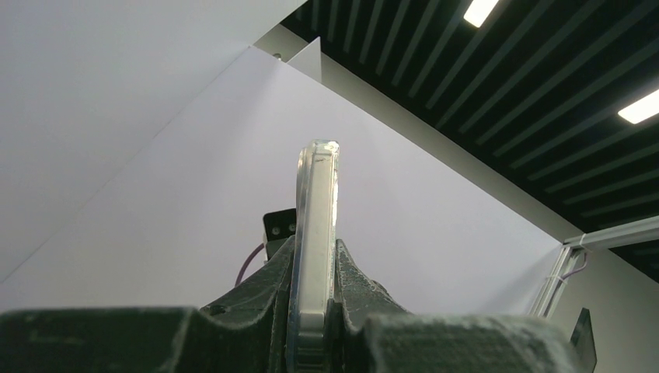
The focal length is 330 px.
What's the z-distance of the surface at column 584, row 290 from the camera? 2.489 m
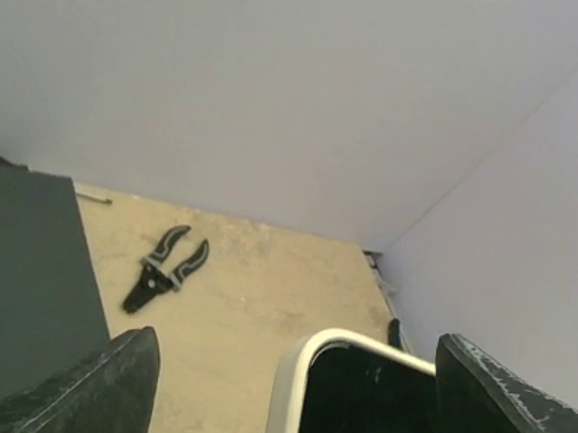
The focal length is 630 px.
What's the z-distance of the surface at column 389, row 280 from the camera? 1.082 m
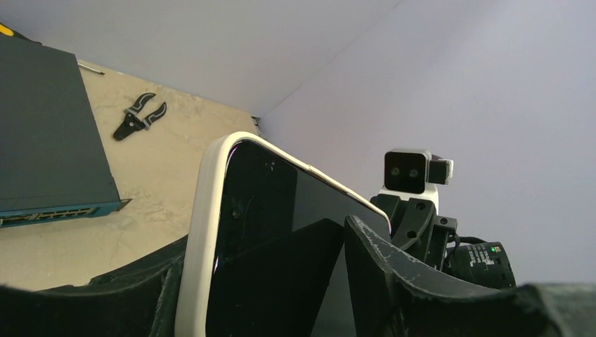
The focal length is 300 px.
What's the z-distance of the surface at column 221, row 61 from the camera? 0.738 m
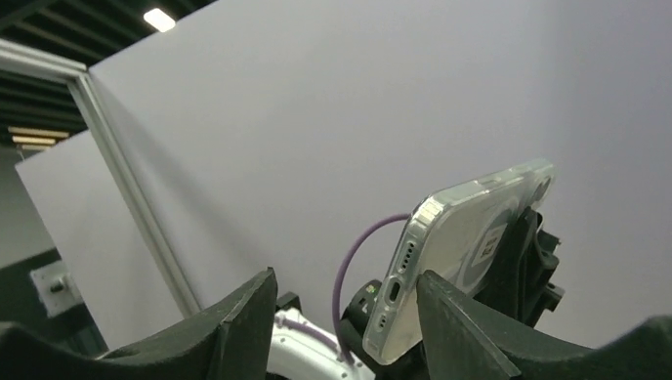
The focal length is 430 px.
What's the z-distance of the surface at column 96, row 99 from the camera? 0.799 m
